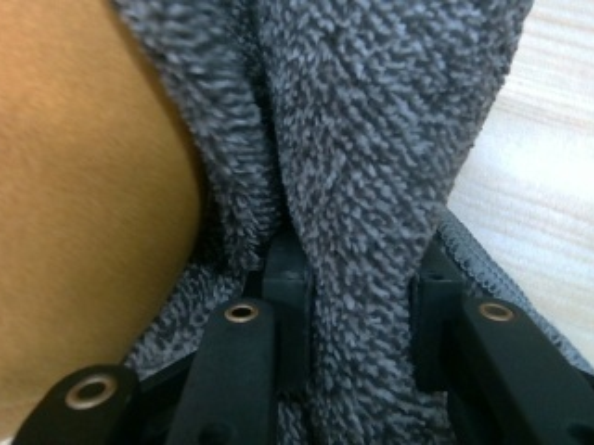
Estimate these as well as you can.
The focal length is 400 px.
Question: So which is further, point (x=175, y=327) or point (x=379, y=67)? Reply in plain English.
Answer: My answer is point (x=175, y=327).

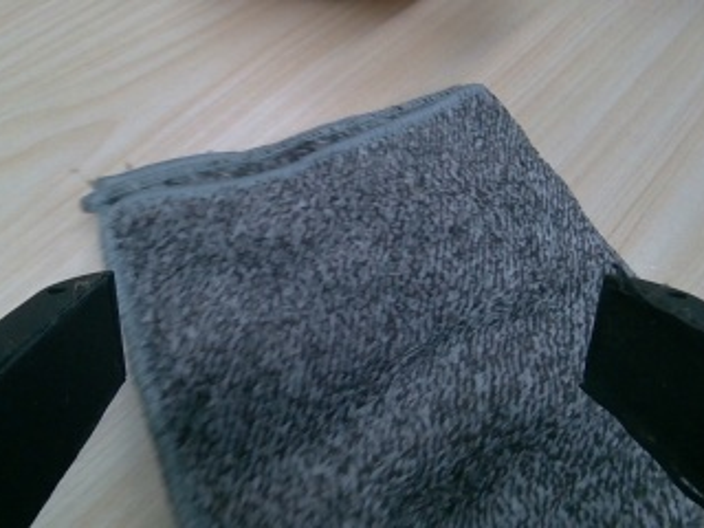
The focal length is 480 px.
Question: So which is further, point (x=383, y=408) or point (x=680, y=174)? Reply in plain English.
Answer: My answer is point (x=680, y=174).

